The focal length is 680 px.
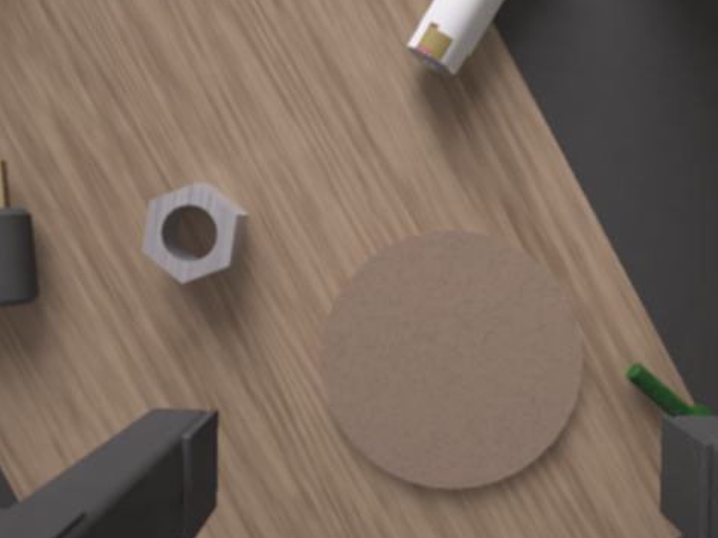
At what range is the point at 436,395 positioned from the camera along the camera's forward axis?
0.844 feet

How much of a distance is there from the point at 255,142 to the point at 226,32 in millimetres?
43

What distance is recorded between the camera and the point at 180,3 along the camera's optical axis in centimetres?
26.0

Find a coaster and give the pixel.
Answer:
(451, 358)

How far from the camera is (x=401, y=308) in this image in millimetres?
256

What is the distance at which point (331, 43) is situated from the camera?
255 mm

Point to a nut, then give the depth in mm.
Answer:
(168, 232), 257 mm

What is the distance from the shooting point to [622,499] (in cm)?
25.7

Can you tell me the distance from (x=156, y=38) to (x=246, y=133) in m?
0.050

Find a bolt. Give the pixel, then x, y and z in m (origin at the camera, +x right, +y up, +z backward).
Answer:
(662, 393), at (0.111, -0.046, -0.244)

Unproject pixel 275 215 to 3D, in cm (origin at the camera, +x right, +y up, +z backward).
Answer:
(-3.2, 2.1, -26.2)

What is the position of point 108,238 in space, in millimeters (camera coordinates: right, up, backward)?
(-97, 12, -270)

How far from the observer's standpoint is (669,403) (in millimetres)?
243

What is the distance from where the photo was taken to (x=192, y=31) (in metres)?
0.260

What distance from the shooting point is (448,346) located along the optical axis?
255 millimetres

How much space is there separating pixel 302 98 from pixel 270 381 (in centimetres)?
11.0

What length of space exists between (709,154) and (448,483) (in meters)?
0.158
